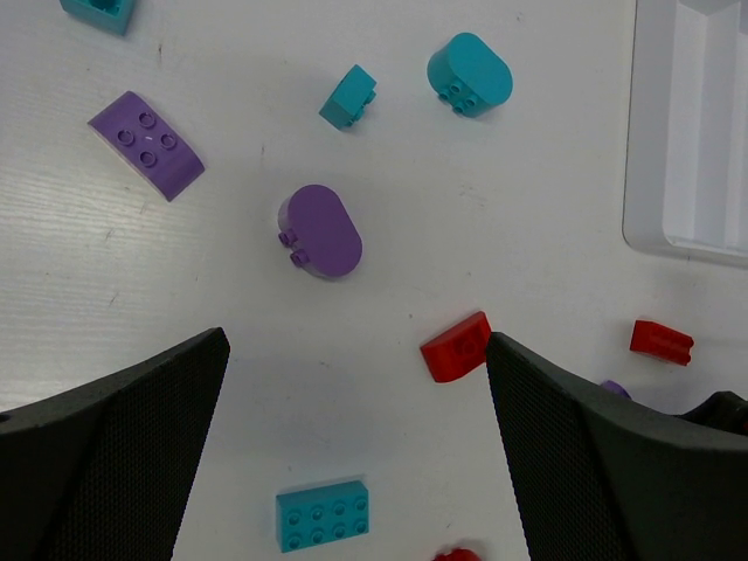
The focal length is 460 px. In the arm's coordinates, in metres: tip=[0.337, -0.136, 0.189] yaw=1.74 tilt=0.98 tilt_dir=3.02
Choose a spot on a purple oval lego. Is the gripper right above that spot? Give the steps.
Purple oval lego: pixel (312, 219)
Where the gripper would land: (262, 318)
Error right in the image: about 0.024 m
Error up in the image: about 0.064 m
Image right, in the arm's axes = (cos(yaw), sin(yaw)) = (cos(1.74), sin(1.74)) = (-0.168, 0.986)
Image up, in the arm's axes = (-sin(yaw), cos(yaw)) = (-0.986, -0.168)
Move = error right * image right + error up * image up = 0.024 * (-0.168, 0.986) + 0.064 * (-0.986, -0.168) = (-0.067, 0.013) m
Target = tip + move = (0.337, -0.136) + (-0.067, 0.013) = (0.270, -0.123) m
Distance to move = sqrt((-0.067)^2 + 0.013^2) = 0.068 m
Lined up (within 0.02 m)? 0.068 >= 0.02, so no
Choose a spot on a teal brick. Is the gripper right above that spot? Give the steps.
Teal brick: pixel (331, 513)
Where the gripper would land: (262, 318)
Error right in the image: about 0.047 m
Error up in the image: about -0.135 m
Image right, in the arm's axes = (cos(yaw), sin(yaw)) = (cos(1.74), sin(1.74)) = (-0.168, 0.986)
Image up, in the arm's axes = (-sin(yaw), cos(yaw)) = (-0.986, -0.168)
Move = error right * image right + error up * image up = 0.047 * (-0.168, 0.986) + (-0.135) * (-0.986, -0.168) = (0.125, 0.069) m
Target = tip + move = (0.337, -0.136) + (0.125, 0.069) = (0.462, -0.067) m
Distance to move = sqrt(0.125^2 + 0.069^2) = 0.143 m
Lined up (within 0.02 m)? 0.143 >= 0.02, so no
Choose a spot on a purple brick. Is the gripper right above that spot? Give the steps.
Purple brick: pixel (129, 123)
Where the gripper would land: (262, 318)
Error right in the image: about -0.083 m
Error up in the image: about 0.112 m
Image right, in the arm's axes = (cos(yaw), sin(yaw)) = (cos(1.74), sin(1.74)) = (-0.168, 0.986)
Image up, in the arm's axes = (-sin(yaw), cos(yaw)) = (-0.986, -0.168)
Move = error right * image right + error up * image up = -0.083 * (-0.168, 0.986) + 0.112 * (-0.986, -0.168) = (-0.096, -0.101) m
Target = tip + move = (0.337, -0.136) + (-0.096, -0.101) = (0.241, -0.237) m
Distance to move = sqrt((-0.096)^2 + (-0.101)^2) = 0.139 m
Lined up (within 0.02 m)? 0.139 >= 0.02, so no
